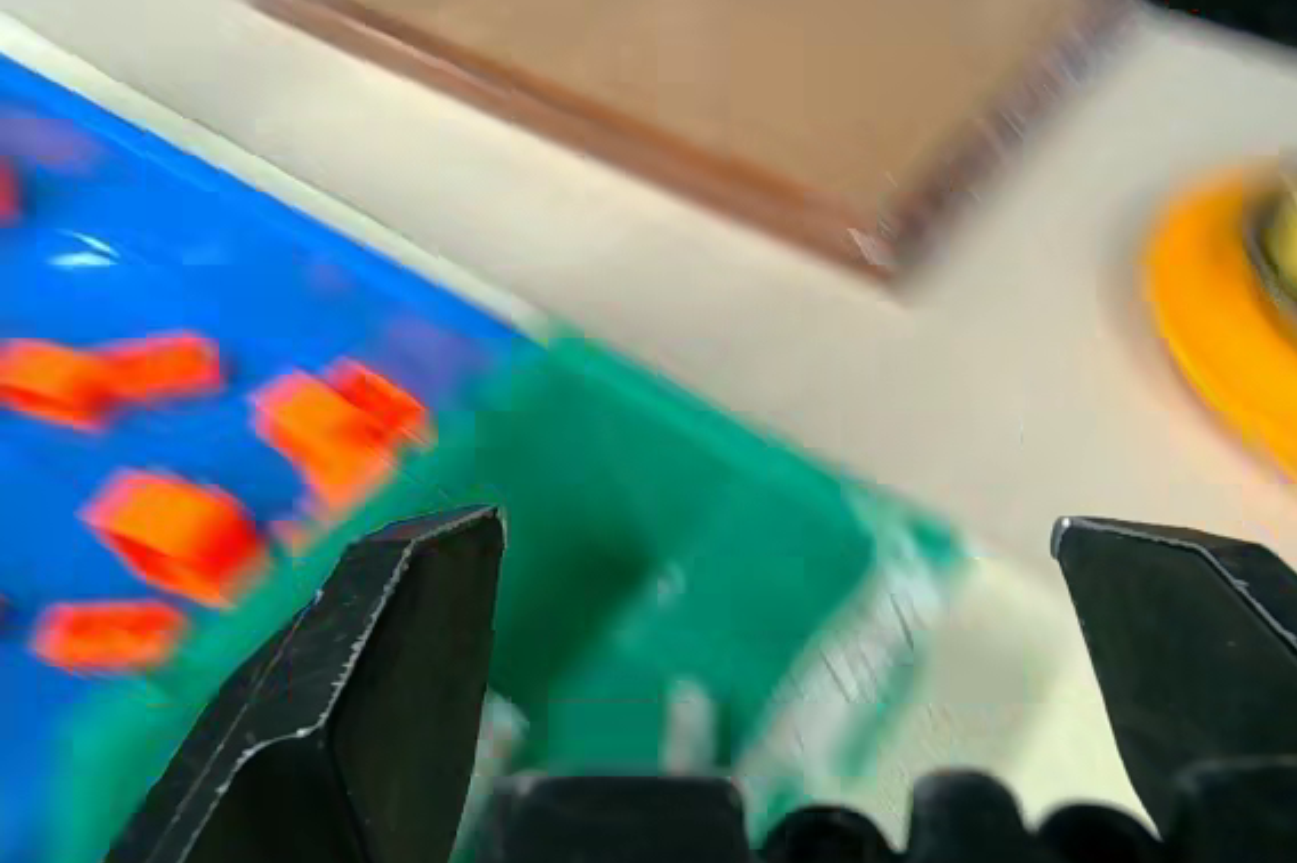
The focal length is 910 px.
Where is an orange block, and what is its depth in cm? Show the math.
Pixel: (186, 537)
Edges: (140, 574), (216, 490)
Size in pixels = sqrt((216 - 140)^2 + (574 - 490)^2) = 113 px
Physical size: about 3.2 cm
Distance from the camera = focal length * physical size / size in pixels = 910 * 3.2 / 113 = 25.8 cm
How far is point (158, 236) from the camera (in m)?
0.34
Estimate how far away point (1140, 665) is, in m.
0.09
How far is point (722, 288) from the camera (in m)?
0.34
